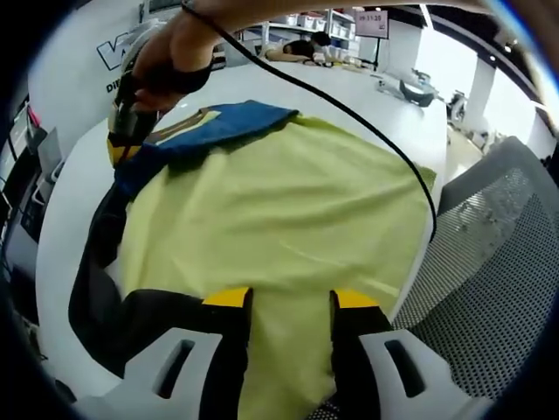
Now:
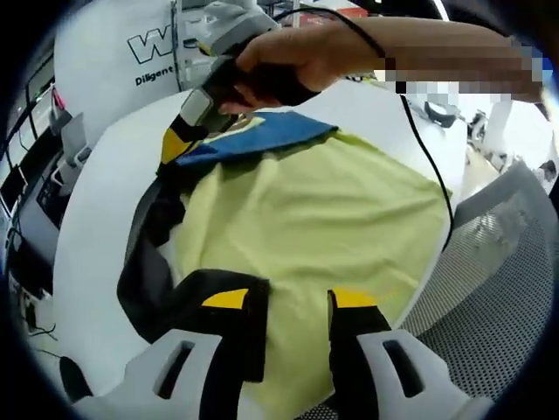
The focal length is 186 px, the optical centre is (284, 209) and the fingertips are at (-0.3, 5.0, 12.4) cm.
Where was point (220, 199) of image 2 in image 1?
[163, 205]
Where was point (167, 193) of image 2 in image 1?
[112, 206]
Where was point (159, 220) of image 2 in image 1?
[103, 238]
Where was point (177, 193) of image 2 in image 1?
[125, 203]
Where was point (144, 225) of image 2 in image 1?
[88, 246]
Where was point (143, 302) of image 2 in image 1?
[91, 325]
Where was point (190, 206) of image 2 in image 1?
[130, 217]
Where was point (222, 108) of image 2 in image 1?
[131, 113]
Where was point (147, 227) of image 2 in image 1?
[92, 248]
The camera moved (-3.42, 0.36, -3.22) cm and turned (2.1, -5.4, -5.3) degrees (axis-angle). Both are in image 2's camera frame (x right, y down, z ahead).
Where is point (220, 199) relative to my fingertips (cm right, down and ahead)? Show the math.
In image 1: (163, 205)
Lens distortion: too large to triangulate
Depth by eye ≈ 20.3 cm
Right of the camera ≈ -7.3 cm
Down from the camera ≈ -1.1 cm
From the fingertips = (right, down, depth) - fingertips = (-7.3, -1.1, 20.3) - (-0.3, 5.0, 12.4) = (-7.0, -6.1, 7.9) cm
Between the fingers? no
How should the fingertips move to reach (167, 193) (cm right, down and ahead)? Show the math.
In image 1: (112, 206)
Lens distortion: too large to triangulate
Depth by eye ≈ 18.5 cm
Right of the camera ≈ -13.6 cm
Down from the camera ≈ -1.8 cm
From the fingertips = (right, down, depth) - fingertips = (-13.6, -1.8, 18.5) - (-0.3, 5.0, 12.4) = (-13.3, -6.8, 6.1) cm
Between the fingers? no
